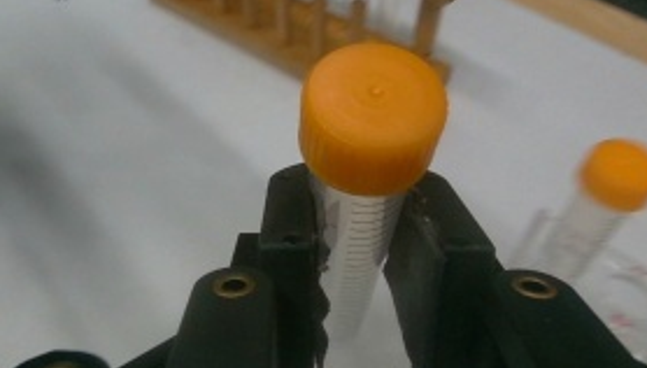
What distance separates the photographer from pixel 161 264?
25.7cm

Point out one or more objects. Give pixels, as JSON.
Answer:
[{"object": "orange-capped tube", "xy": [368, 171]}]

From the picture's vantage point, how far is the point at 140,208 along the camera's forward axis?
0.279m

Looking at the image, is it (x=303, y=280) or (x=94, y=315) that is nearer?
(x=303, y=280)

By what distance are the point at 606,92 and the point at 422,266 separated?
0.343m

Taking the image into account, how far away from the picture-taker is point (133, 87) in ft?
1.125

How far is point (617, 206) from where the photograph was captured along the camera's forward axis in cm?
15.1

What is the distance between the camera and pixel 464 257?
0.243 ft

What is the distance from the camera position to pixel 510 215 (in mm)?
288

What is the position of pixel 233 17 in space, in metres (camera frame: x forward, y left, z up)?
(0.373, 0.067, 0.124)

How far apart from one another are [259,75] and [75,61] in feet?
0.444

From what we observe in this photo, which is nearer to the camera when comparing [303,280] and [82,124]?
[303,280]

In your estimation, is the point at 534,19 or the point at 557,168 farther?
the point at 534,19

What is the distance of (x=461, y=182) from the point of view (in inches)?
11.85

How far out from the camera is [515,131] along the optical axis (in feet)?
1.084

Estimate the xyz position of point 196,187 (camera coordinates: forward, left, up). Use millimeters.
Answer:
(291, 74, -2)

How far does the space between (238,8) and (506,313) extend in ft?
1.177

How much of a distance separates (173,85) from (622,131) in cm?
30.1
